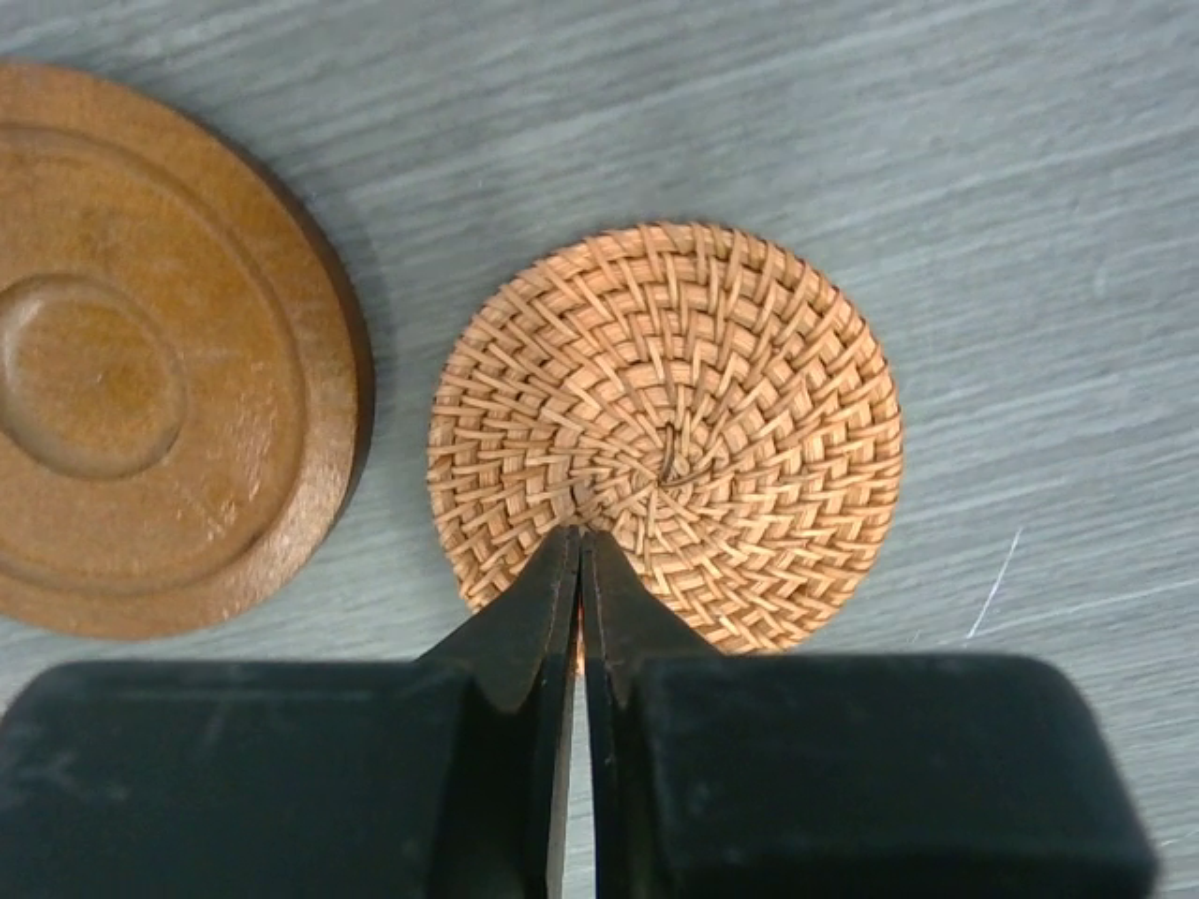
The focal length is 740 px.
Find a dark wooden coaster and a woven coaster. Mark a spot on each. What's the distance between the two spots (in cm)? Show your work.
Dark wooden coaster: at (190, 403), depth ≈ 14.3 cm
Woven coaster: at (671, 388), depth ≈ 14.1 cm
Offset across the image ≈ 9.4 cm
Depth offset = 14.3 - 14.1 = 0.2 cm
Straight-line distance = sqrt(offset across the image^2 + depth offset^2) = sqrt(9.4^2 + 0.2^2) = 9.4 cm
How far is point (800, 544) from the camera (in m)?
0.149
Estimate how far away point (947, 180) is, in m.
0.138
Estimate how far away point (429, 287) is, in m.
0.144
